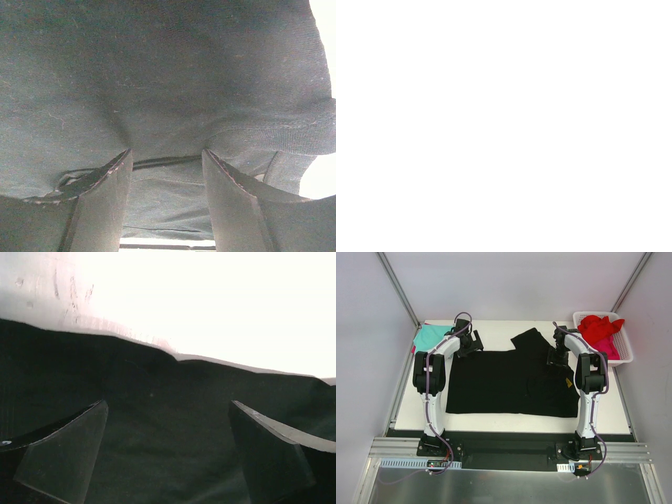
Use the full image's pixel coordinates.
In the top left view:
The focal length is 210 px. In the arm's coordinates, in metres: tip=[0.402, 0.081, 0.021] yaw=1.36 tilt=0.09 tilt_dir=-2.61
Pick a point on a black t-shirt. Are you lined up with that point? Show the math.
Black t-shirt: pixel (158, 68)
Spot straight below the gripper: (167, 147)
Gap right in the image ≈ -0.004 m
Gap up in the image ≈ 0.067 m
Image right, in the arm's axes = (cos(yaw), sin(yaw)) = (cos(1.36), sin(1.36)) = (0.209, 0.978)
Image up, in the arm's axes = (-sin(yaw), cos(yaw)) = (-0.978, 0.209)
Move = gap right × image right + gap up × image up = -0.004 × (0.209, 0.978) + 0.067 × (-0.978, 0.209) = (-0.066, 0.010) m
New position = tip + move = (0.402, 0.081) + (-0.066, 0.010) = (0.336, 0.091) m
Distance to move = √((-0.066)² + 0.010²) = 0.067 m
Lined up (within 0.02 m)? 0.067 ≥ 0.02, so no
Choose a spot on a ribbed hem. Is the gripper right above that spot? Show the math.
Ribbed hem: pixel (283, 137)
Spot straight below the gripper: (167, 147)
Gap right in the image ≈ 0.077 m
Gap up in the image ≈ 0.019 m
Image right, in the arm's axes = (cos(yaw), sin(yaw)) = (cos(1.36), sin(1.36)) = (0.209, 0.978)
Image up, in the arm's axes = (-sin(yaw), cos(yaw)) = (-0.978, 0.209)
Move = gap right × image right + gap up × image up = 0.077 × (0.209, 0.978) + 0.019 × (-0.978, 0.209) = (-0.002, 0.079) m
New position = tip + move = (0.402, 0.081) + (-0.002, 0.079) = (0.400, 0.160) m
Distance to move = √((-0.002)² + 0.079²) = 0.079 m
Lined up (within 0.02 m)? 0.079 ≥ 0.02, so no
